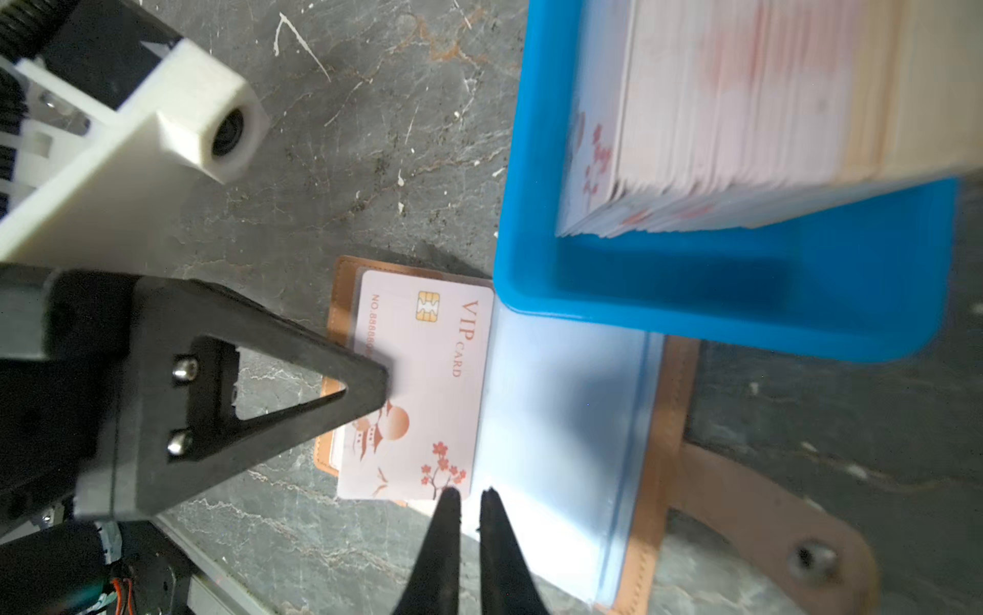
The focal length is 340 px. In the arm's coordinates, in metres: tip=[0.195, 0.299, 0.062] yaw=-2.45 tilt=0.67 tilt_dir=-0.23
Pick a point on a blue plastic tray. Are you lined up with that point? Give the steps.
Blue plastic tray: at (745, 298)
Spot straight below the gripper: (526, 451)
Gap right in the image ≈ 0.074 m
Gap up in the image ≈ 0.056 m
Image right, in the arm's axes = (cos(yaw), sin(yaw)) = (cos(-2.45), sin(-2.45)) = (-0.770, -0.638)
Image up, in the arm's axes = (-sin(yaw), cos(yaw)) = (0.638, -0.770)
Move = gap right · image right + gap up · image up = 0.074 · (-0.770, -0.638) + 0.056 · (0.638, -0.770) = (-0.021, -0.090) m
New position = tip + move = (0.195, 0.299) + (-0.021, -0.090) = (0.174, 0.209) m
Distance to move = √((-0.021)² + (-0.090)²) = 0.092 m
Lined up (within 0.02 m)? 0.092 ≥ 0.02, so no
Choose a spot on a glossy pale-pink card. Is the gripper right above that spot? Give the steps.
Glossy pale-pink card: at (436, 372)
Spot straight below the gripper: (526, 451)
Gap right in the image ≈ -0.036 m
Gap up in the image ≈ 0.029 m
Image right, in the arm's axes = (cos(yaw), sin(yaw)) = (cos(-2.45), sin(-2.45)) = (-0.770, -0.638)
Image up, in the arm's axes = (-sin(yaw), cos(yaw)) = (0.638, -0.770)
Move = gap right · image right + gap up · image up = -0.036 · (-0.770, -0.638) + 0.029 · (0.638, -0.770) = (0.046, 0.001) m
New position = tip + move = (0.195, 0.299) + (0.046, 0.001) = (0.241, 0.300) m
Distance to move = √(0.046² + 0.001²) = 0.046 m
Lined up (within 0.02 m)? 0.046 ≥ 0.02, so no
